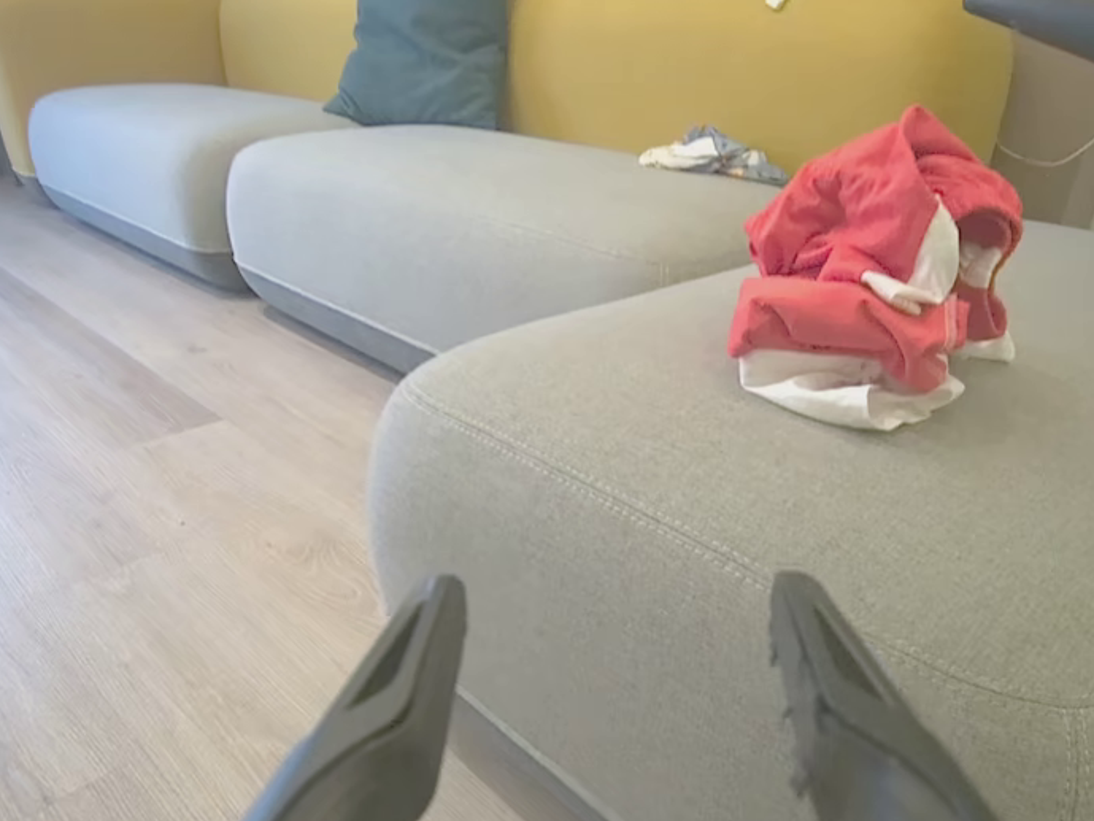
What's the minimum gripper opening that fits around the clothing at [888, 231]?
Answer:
Around 0.16 m across.
